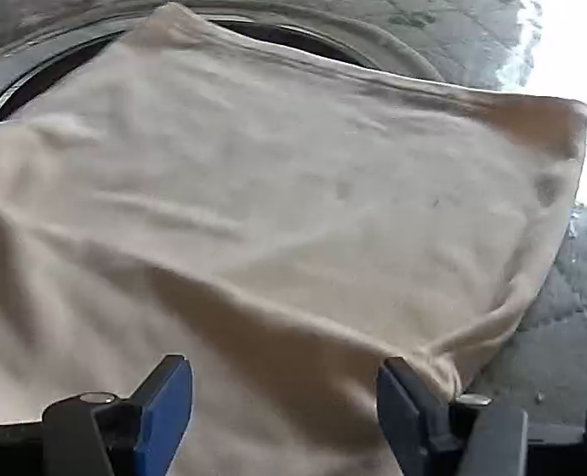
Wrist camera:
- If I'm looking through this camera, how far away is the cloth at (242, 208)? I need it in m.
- It's roughly 0.266 m from the lens.
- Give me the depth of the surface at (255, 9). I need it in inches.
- It's roughly 17.2 in from the lens.
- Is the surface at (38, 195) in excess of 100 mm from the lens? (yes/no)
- yes
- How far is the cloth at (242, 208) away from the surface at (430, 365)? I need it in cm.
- Best guess: 11.2 cm.
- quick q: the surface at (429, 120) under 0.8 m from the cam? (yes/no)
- yes
